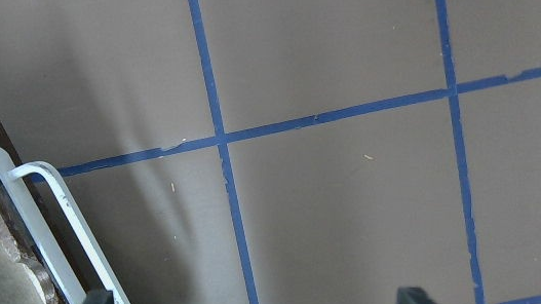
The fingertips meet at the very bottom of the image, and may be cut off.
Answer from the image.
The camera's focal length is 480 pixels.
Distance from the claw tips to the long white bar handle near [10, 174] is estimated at 26 cm.
